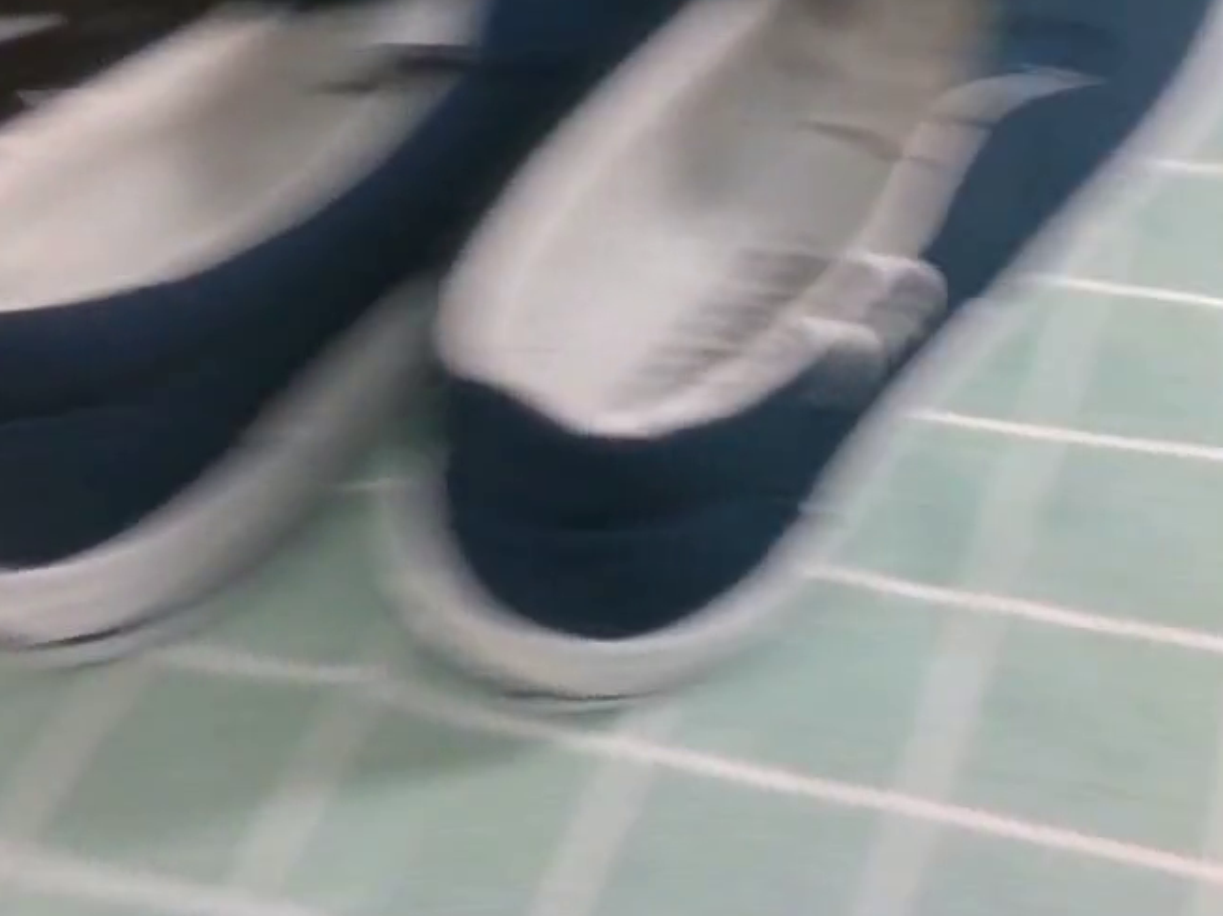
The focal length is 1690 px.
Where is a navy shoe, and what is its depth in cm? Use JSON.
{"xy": [744, 250], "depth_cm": 35.0}
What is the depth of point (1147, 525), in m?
0.330
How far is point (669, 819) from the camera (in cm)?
29.8
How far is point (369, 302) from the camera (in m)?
0.310
